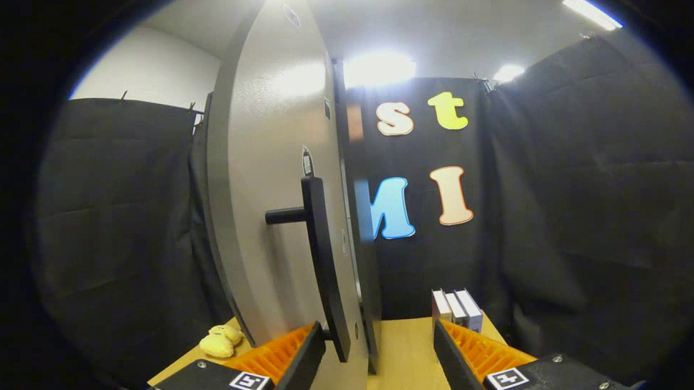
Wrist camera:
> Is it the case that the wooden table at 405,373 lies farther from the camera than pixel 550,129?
No
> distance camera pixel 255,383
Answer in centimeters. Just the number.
5.6
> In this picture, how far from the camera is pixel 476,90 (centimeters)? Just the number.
114.5
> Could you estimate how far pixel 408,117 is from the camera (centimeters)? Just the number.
118.2
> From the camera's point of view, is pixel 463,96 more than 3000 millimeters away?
No
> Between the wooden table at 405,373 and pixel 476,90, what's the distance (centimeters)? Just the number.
160.3
